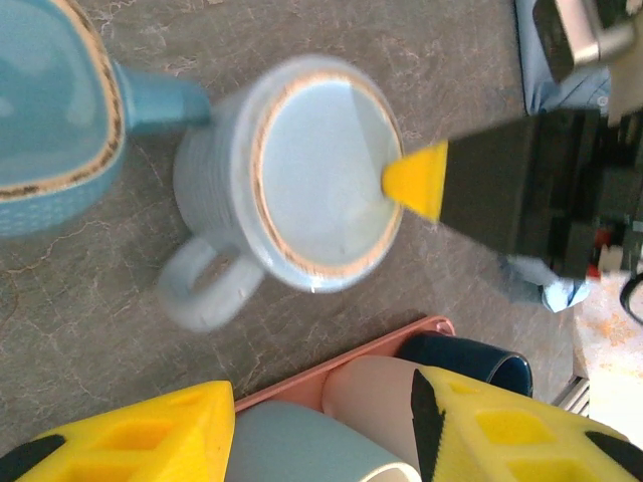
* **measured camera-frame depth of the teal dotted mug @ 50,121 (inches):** 3.6
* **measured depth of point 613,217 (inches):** 5.5
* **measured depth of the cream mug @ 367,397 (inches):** 10.1
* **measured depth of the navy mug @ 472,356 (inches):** 11.7
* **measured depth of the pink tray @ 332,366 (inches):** 11.0
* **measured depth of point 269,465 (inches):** 7.6
